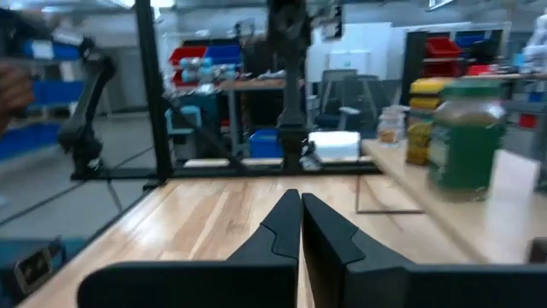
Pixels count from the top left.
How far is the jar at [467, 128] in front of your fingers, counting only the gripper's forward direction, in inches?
5.3 in

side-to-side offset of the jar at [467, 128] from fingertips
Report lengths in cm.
Right: 15.6 cm

